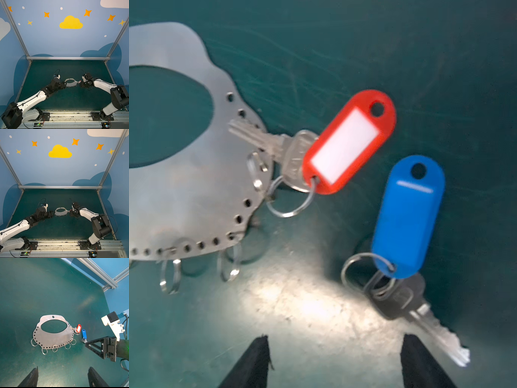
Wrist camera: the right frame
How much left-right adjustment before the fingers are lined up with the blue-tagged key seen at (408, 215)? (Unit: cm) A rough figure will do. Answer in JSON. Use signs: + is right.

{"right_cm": 3}

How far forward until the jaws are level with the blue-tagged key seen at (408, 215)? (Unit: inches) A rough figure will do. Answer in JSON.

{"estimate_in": 1}

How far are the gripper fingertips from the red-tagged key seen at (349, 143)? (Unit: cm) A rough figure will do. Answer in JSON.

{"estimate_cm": 7}

